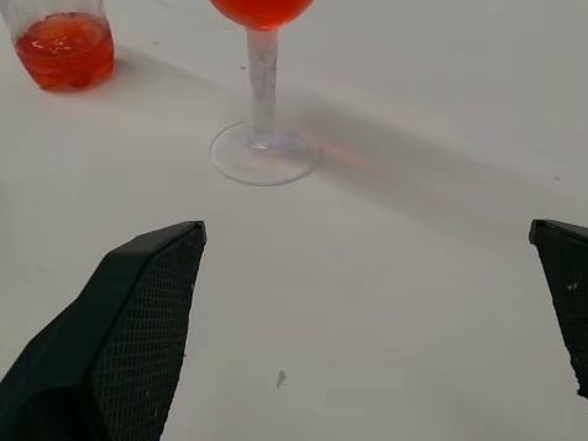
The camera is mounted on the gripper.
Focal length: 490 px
Camera-wise, the surface at 146,382 or the surface at 159,116, which is closer? Answer in a sentence.
=> Weighing the surface at 146,382 against the surface at 159,116 for camera distance, the nearer is the surface at 146,382.
closer to camera: the surface at 323,93 or the surface at 462,258? Answer in a sentence.
=> The surface at 323,93 and the surface at 462,258 differ in depth, and the closer of them is the surface at 462,258.
How far is the surface at 462,258 located from the surface at 323,93? Answer in a sentence.
=> As the crow flies, the surface at 462,258 to the surface at 323,93 is 172 mm.
